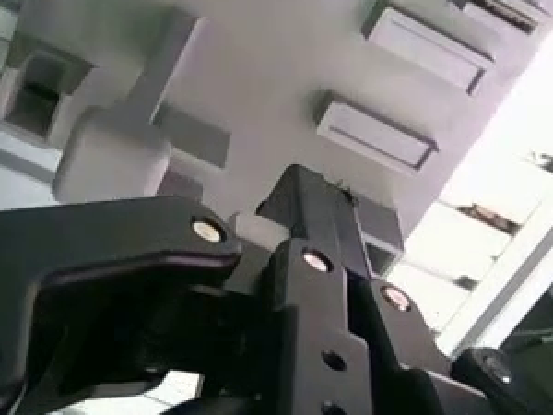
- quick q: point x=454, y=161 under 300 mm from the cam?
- no
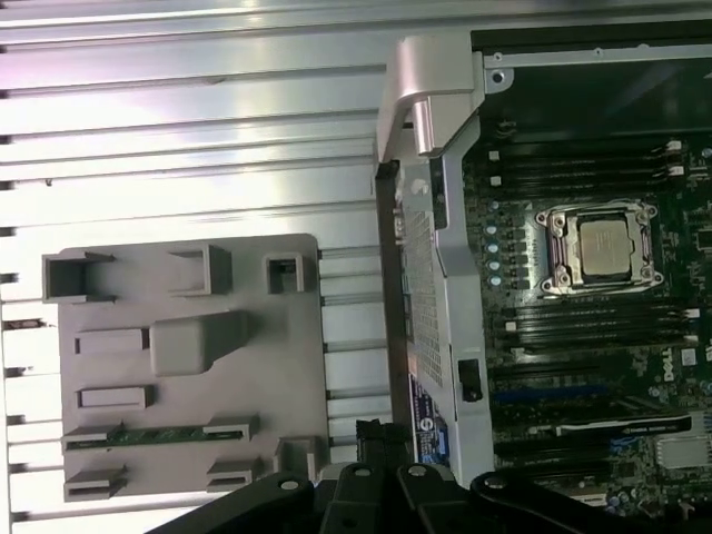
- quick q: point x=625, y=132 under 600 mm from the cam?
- yes
